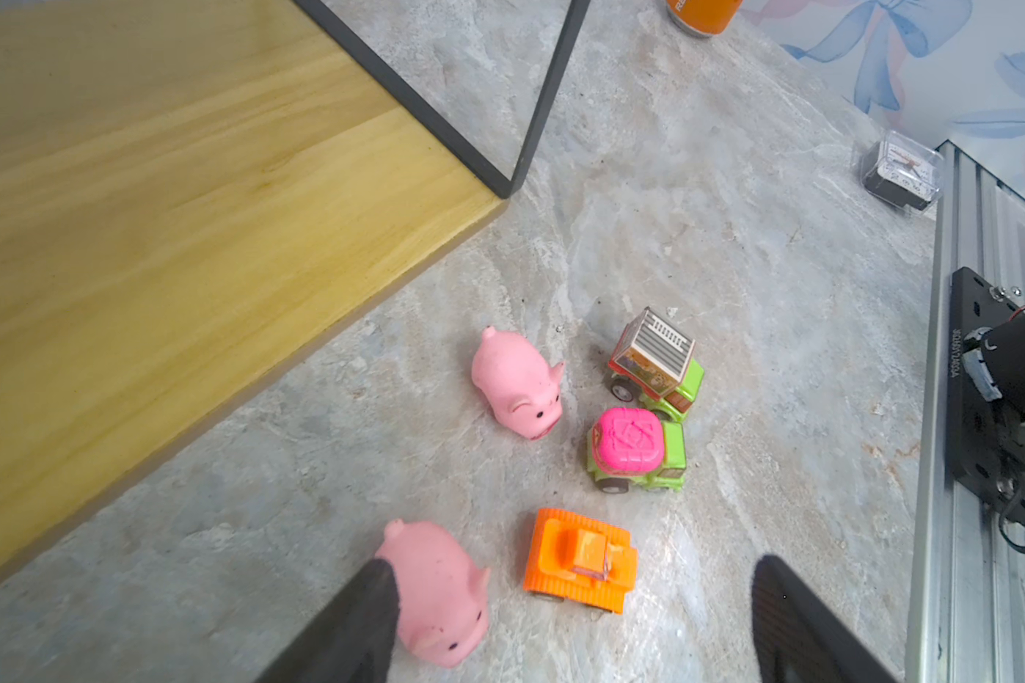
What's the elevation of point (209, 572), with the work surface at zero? 0.0 cm
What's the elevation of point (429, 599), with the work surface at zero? 2.6 cm
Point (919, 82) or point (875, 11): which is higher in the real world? point (875, 11)
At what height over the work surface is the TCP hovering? 11.8 cm
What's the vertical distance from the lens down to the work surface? 21.8 cm
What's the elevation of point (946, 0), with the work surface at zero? 9.2 cm
